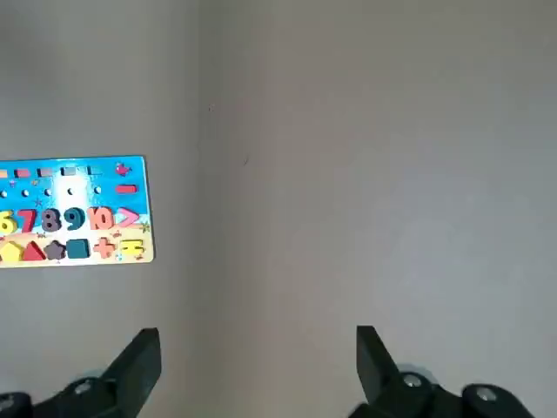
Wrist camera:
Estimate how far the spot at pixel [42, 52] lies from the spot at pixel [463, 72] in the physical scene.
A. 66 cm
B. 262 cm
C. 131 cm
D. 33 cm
A.
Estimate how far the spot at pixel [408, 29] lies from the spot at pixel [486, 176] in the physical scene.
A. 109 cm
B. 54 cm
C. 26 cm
C.
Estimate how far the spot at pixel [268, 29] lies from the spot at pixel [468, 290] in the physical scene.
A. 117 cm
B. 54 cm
B.
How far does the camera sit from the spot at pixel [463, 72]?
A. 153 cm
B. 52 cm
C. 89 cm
B.
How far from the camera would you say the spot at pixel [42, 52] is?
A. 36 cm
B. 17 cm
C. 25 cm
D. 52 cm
D.
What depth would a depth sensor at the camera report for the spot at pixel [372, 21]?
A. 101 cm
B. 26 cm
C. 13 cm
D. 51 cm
D.
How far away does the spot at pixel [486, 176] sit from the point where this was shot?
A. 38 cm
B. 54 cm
B.
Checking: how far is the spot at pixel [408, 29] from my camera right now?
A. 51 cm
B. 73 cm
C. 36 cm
A.
